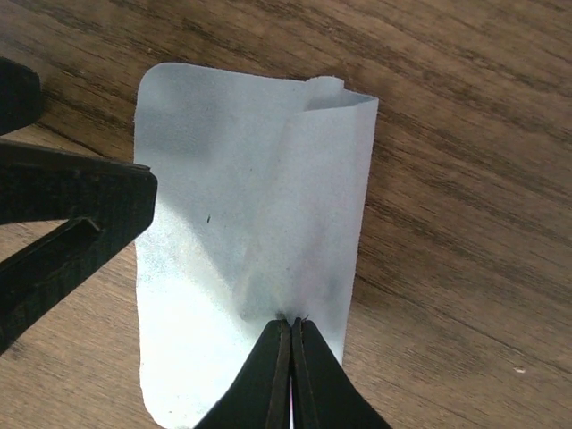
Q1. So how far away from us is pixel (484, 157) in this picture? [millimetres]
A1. Around 96 millimetres.

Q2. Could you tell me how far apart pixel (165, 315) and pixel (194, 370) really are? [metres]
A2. Around 0.024 metres.

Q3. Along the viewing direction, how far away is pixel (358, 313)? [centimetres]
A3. Around 11.3 centimetres.

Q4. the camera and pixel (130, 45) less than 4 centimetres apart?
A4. No.

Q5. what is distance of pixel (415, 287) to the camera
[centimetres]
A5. Around 10.8 centimetres.

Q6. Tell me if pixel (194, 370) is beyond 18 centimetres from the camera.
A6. No.

